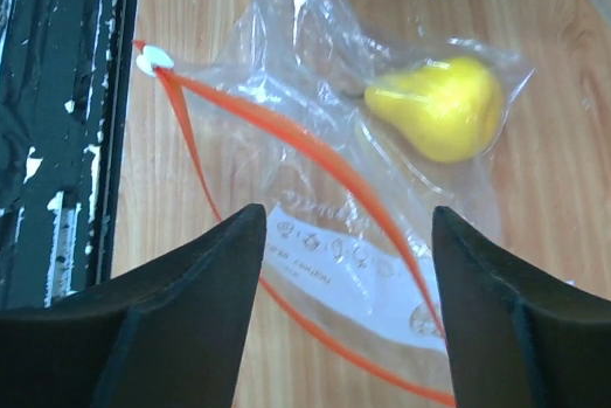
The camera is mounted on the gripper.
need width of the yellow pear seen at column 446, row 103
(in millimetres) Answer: Just about 69 millimetres.
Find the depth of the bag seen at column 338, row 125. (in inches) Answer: Looks like 12.6 inches.
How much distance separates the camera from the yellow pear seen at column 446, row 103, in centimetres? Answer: Depth: 27.3 centimetres.
